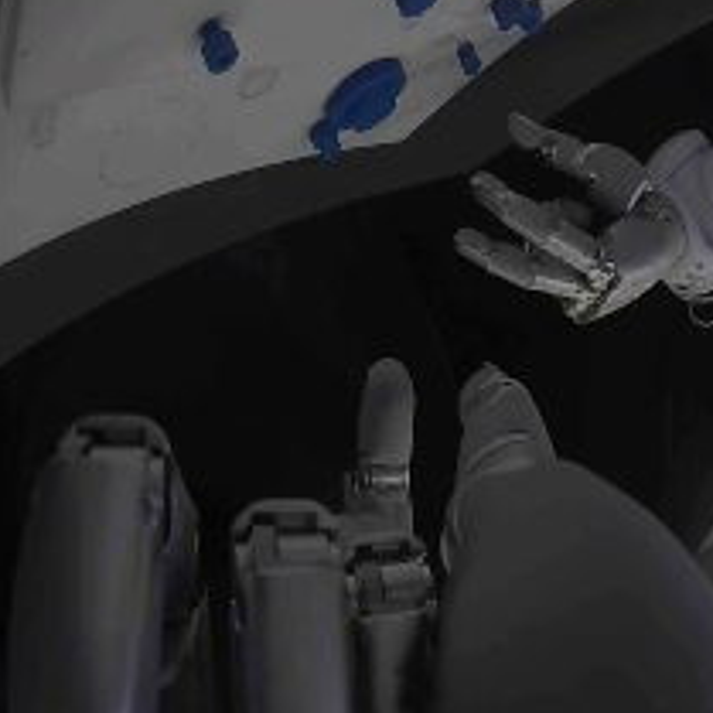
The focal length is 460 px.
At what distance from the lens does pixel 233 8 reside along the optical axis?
17.0 cm

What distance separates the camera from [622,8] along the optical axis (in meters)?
0.38

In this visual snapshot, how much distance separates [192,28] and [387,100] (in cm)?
18.1

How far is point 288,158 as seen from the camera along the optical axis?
0.36 meters

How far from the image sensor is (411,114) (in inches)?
16.74

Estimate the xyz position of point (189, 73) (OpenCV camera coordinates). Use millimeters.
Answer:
(-83, -108, 207)

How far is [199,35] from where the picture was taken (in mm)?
172

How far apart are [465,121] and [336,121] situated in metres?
0.28

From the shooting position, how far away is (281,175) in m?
0.39

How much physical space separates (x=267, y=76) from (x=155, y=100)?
0.217 ft

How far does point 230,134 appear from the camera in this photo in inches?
11.02

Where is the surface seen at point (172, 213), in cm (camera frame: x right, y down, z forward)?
(-13.4, -8.5, 32.5)

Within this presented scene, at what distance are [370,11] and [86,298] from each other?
260 mm

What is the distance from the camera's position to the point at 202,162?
11.34 inches

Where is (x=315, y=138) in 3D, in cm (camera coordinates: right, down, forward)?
(-3.4, -13.0, 33.7)

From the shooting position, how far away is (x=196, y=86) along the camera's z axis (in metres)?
0.22

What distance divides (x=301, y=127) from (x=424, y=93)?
0.13 metres
